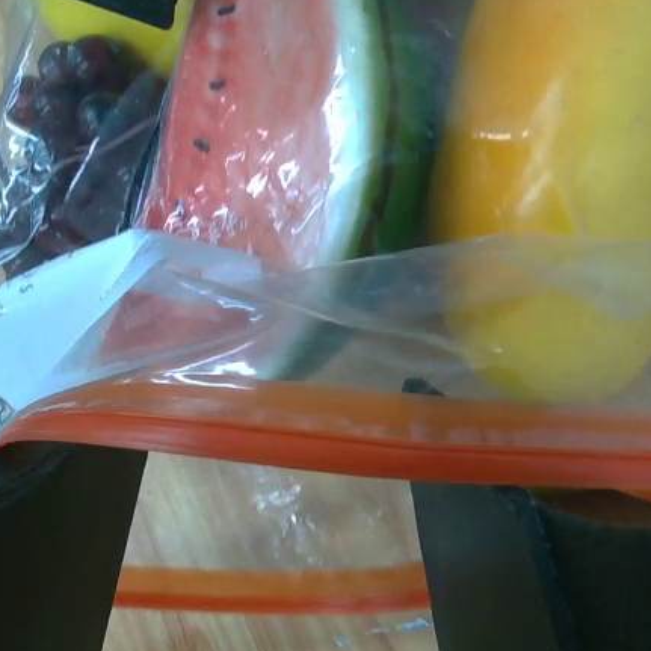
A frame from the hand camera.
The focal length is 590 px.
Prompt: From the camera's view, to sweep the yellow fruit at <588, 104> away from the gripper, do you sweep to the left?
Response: no

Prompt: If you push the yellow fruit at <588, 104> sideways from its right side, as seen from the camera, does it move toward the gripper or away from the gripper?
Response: toward the gripper

